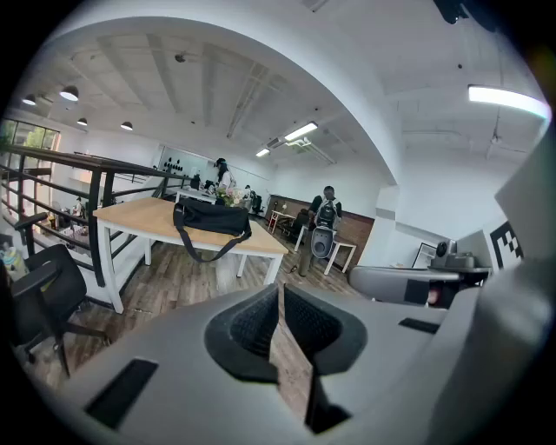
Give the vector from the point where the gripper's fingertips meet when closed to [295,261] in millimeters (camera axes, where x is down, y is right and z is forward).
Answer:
(820, 371, 2587)

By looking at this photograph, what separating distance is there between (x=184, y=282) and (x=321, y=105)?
3.795 m

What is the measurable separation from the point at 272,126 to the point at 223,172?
2.702 metres

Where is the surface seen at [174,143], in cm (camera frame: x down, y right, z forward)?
(-353.3, -479.0, 457.7)

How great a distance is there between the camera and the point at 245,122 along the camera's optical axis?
12.980 ft

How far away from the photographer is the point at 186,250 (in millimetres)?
1634

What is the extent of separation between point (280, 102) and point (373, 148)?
259.6 centimetres

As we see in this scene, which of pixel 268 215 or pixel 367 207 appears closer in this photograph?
pixel 367 207

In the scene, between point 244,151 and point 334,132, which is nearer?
point 334,132

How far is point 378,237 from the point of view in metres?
2.181

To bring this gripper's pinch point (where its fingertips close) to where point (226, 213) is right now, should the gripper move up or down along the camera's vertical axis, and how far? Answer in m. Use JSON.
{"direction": "up", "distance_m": 0.097}

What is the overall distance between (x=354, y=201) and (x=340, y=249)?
4.014 ft

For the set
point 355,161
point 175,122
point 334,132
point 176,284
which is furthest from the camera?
point 175,122

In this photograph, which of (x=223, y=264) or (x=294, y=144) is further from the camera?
(x=294, y=144)

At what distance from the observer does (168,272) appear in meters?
1.102

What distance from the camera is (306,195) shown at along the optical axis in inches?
171.12

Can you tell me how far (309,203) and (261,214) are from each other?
2.932 meters

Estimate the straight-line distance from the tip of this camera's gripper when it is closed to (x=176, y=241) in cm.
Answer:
69.3

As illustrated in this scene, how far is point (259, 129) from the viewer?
4.171 metres

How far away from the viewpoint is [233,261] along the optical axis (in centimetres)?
187.8

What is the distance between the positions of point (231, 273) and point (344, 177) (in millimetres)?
3440

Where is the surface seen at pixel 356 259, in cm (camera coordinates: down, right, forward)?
(88.6, 177.1, 262.6)

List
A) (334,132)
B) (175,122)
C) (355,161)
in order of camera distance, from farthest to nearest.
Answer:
(175,122)
(355,161)
(334,132)

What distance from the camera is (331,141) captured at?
10.454 ft

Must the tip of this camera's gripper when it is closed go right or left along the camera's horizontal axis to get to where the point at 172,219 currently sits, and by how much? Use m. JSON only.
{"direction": "left", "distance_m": 0.666}

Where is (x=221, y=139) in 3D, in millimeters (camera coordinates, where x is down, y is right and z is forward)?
(-3843, -2661, 5361)

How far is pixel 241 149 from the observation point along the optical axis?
230.66 inches
